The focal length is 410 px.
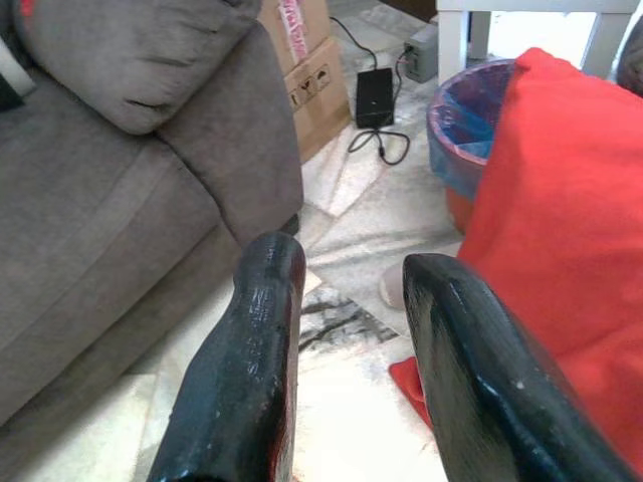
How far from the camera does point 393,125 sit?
1061 mm

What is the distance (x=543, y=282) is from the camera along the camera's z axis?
34.5cm

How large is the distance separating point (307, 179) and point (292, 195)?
21.6cm

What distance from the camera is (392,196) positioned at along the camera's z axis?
0.94 meters

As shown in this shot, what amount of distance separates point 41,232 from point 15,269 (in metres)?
0.06

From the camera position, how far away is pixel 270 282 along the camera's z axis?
76 mm

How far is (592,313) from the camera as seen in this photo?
31.7 centimetres

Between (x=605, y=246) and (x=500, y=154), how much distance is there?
0.11 m

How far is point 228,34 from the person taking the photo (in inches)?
20.68

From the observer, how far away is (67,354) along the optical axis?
610 millimetres

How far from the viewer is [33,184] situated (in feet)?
1.78

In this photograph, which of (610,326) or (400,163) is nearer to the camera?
(610,326)

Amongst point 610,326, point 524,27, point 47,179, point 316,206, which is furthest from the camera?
point 524,27

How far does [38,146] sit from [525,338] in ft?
2.28

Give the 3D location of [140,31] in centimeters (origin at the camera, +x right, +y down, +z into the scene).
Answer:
(-21.8, -25.1, 48.8)

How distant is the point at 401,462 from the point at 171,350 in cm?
49.6

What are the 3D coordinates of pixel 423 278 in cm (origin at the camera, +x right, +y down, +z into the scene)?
(2.1, 0.8, 8.4)

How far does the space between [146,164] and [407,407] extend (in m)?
0.57

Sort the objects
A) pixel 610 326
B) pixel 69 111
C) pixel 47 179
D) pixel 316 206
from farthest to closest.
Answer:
pixel 316 206
pixel 69 111
pixel 47 179
pixel 610 326

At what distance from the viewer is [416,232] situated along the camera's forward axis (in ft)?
2.85

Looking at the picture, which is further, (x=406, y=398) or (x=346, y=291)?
(x=346, y=291)

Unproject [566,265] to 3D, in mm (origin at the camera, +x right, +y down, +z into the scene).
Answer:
(195, 21, 321)

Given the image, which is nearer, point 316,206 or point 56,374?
point 56,374
